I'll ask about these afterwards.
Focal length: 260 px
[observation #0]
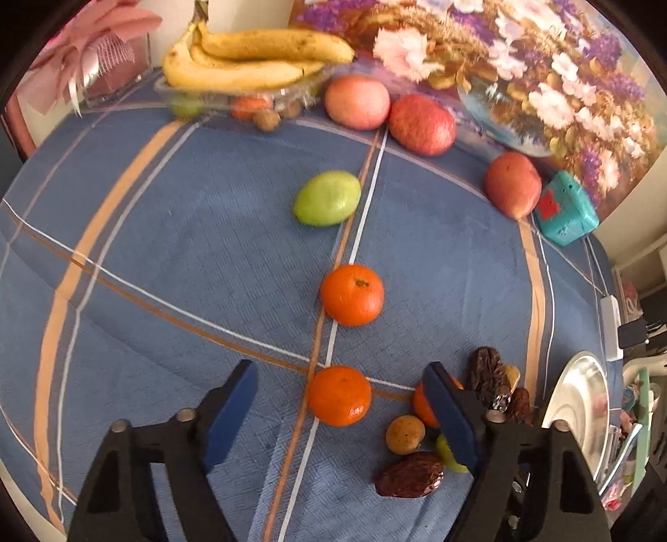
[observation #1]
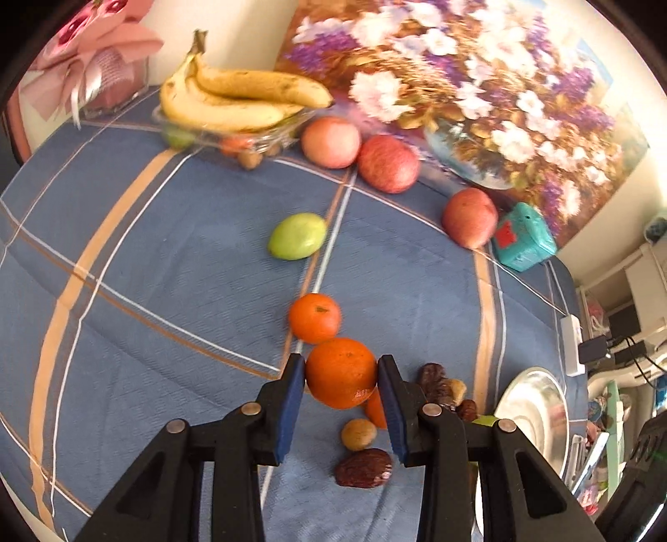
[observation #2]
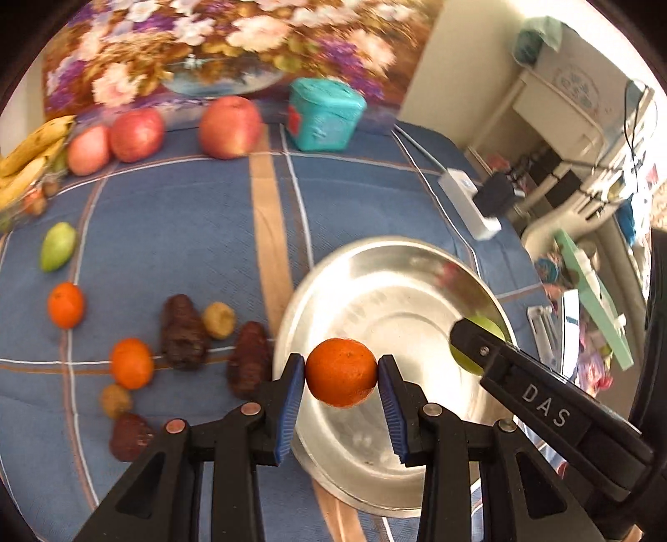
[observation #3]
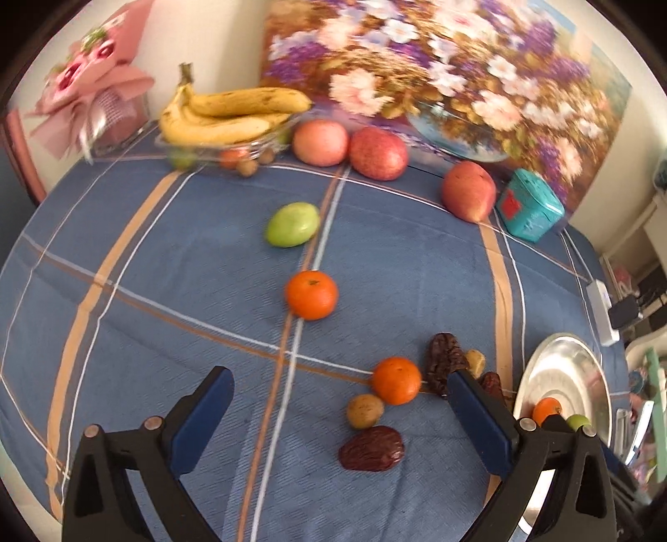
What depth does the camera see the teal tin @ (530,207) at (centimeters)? 26.8
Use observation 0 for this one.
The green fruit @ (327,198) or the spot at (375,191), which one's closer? green fruit @ (327,198)
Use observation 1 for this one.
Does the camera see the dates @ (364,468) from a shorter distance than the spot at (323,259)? yes
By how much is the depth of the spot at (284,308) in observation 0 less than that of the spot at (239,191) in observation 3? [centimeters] 10.5
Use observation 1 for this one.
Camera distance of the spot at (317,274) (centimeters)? 23.4
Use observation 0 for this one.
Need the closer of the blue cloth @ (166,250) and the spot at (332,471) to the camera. spot at (332,471)
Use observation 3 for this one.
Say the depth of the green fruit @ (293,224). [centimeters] 22.2
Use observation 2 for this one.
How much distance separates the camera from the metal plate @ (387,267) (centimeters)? 23.2
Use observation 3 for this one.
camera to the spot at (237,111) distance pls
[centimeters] 25.0
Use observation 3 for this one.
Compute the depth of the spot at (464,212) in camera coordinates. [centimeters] 28.8
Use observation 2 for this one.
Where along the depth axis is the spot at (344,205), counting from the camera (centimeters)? 25.8
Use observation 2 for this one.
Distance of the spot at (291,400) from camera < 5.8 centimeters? no
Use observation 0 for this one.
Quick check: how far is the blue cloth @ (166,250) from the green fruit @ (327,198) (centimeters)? 12.6
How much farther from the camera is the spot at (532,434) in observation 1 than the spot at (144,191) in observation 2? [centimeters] 4.2
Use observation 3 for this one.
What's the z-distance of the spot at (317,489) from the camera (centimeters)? 14.6
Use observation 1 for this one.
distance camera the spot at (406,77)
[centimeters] 23.3
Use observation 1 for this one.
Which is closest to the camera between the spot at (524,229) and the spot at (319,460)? spot at (319,460)
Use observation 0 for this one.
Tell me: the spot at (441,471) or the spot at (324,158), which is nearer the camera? spot at (441,471)
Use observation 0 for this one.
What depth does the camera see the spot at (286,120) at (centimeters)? 22.9
